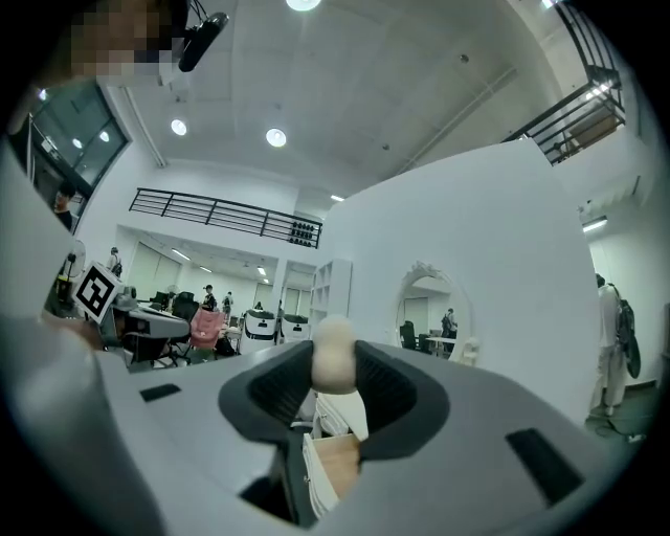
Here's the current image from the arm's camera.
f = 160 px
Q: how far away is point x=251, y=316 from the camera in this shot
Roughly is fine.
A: Estimated at 261 centimetres.
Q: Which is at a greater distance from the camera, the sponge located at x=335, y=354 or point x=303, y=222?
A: Point x=303, y=222 is deeper.
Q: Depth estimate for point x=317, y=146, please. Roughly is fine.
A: 427 centimetres, roughly.
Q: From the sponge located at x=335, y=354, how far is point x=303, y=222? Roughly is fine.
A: I'd say 450 centimetres.
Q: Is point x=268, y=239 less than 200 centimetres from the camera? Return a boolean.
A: False
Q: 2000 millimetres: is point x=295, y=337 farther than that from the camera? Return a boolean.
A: True
